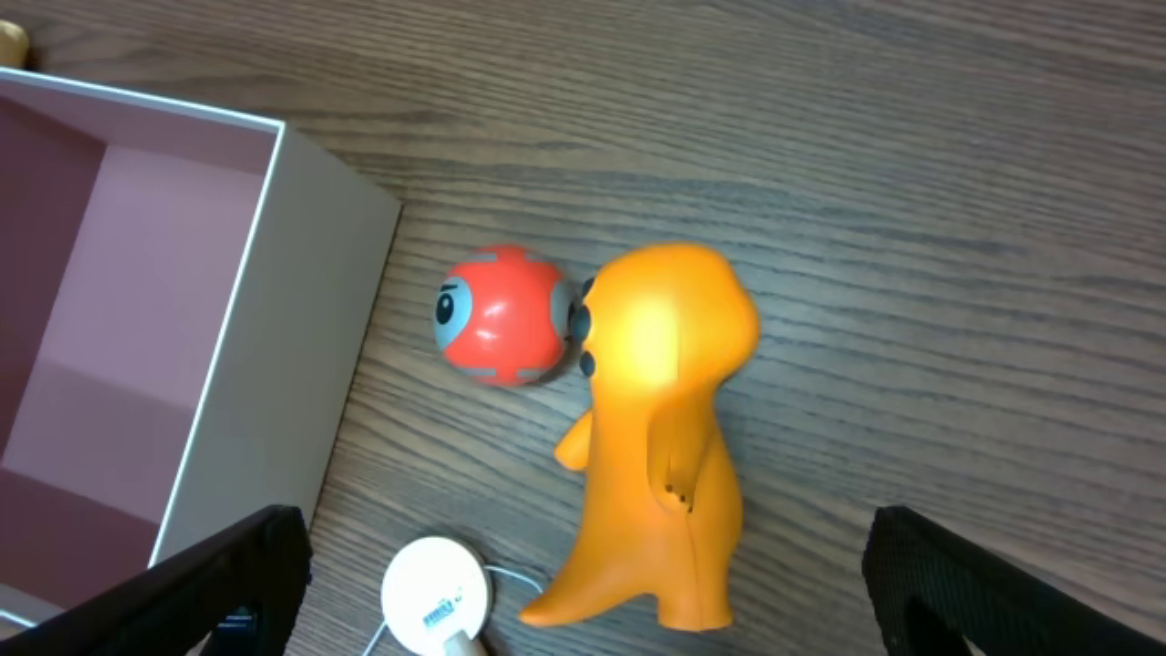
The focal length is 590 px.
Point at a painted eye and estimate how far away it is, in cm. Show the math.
Pixel: (456, 299)
Opposite edges: (443, 349), (461, 279)
Size in the image = √((461 − 443)² + (349 − 279)²) = 72 px
Real size ≈ 2.9 cm
Depth = focal length × real size / size in the image = 590 × 2.9 / 72 = 23.8 cm
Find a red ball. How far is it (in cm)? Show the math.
Pixel: (503, 297)
Opposite edges: (502, 246), (502, 385)
Size in the image = 385 − 246 = 139 px
Real size ≈ 5.5 cm
Depth = focal length × real size / size in the image = 590 × 5.5 / 139 = 23.3 cm
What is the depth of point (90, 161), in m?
0.33
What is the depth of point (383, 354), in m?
0.29
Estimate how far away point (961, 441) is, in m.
0.24
